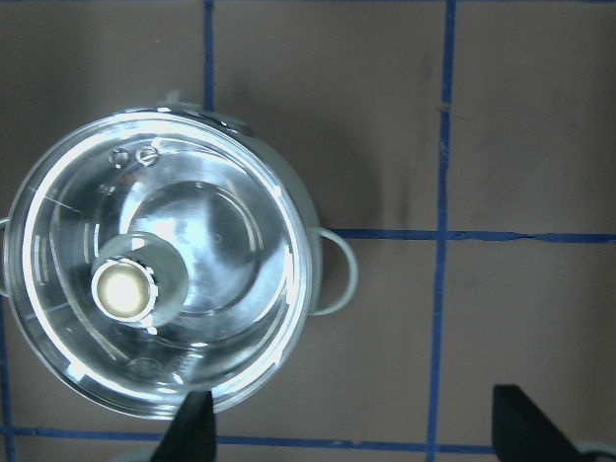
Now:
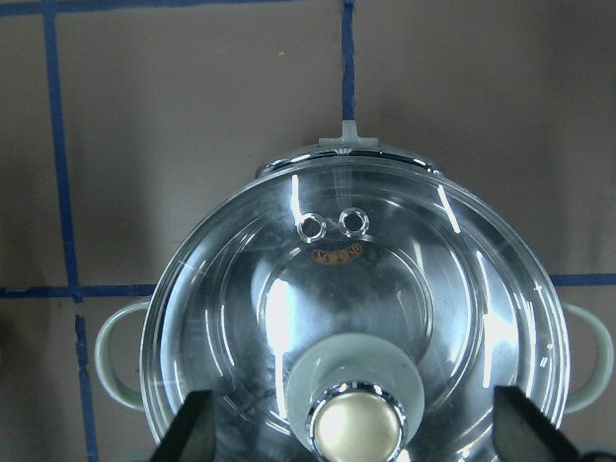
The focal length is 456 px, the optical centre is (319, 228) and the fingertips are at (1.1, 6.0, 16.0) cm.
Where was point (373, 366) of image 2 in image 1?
[151, 254]
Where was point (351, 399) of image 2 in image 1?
[128, 268]
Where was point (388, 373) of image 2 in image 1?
[160, 260]
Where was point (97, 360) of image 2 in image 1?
out of view
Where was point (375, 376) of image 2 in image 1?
[150, 260]
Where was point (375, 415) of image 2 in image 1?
[139, 282]
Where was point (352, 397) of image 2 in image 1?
[128, 267]
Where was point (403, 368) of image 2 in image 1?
[172, 259]
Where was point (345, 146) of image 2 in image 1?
[167, 106]
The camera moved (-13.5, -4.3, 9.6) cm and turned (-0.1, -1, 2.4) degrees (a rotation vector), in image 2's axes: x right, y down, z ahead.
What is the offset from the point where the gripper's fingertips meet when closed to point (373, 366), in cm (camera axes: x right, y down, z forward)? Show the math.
Match in image 1: (151, 254)
Lens distortion: small
With the camera's turn undone = (151, 254) rotated by (0.1, 1, -2.4) degrees = (161, 260)
Parallax in x = 161 - 373 = -212 px
Pixels from centre = 161 - 319 = -158 px
Depth = (focal length × move right - pixels from centre × move ahead) / parallax = (456 × (-13.5) - (-158) × 9.6) / (-212) = (-6156 - (-1516.8)) / (-212) = -4639.2 / (-212) = 21.9 cm
Right of the camera = (x - centre x) × depth / focal length = (373 - 319) × 21.9 / 456 = 2.6 cm
Down from the camera = (y - centre y) × depth / focal length = (366 - 228) × 21.9 / 456 = 6.6 cm
Offset = (right, down, depth) - fingertips = (2.6, 6.6, 21.9) - (1.1, 6.0, 16.0) = (1.5, 0.6, 5.9) cm
Between the fingers? no
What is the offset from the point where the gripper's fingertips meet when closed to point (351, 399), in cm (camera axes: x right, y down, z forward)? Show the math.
Match in image 1: (128, 268)
Lens distortion: small
With the camera's turn undone = (128, 268) rotated by (0.1, 1, -2.4) degrees = (139, 275)
Parallax in x = 139 - 351 = -212 px
Pixels from centre = 139 - 319 = -180 px
Depth = (focal length × move right - pixels from centre × move ahead) / parallax = (456 × (-13.5) - (-180) × 9.6) / (-212) = (-6156 - (-1728)) / (-212) = -4428 / (-212) = 20.9 cm
Right of the camera = (x - centre x) × depth / focal length = (351 - 319) × 20.9 / 456 = 1.5 cm
Down from the camera = (y - centre y) × depth / focal length = (399 - 228) × 20.9 / 456 = 7.8 cm
Offset = (right, down, depth) - fingertips = (1.5, 7.8, 20.9) - (1.1, 6.0, 16.0) = (0.4, 1.8, 4.9) cm
Between the fingers? no
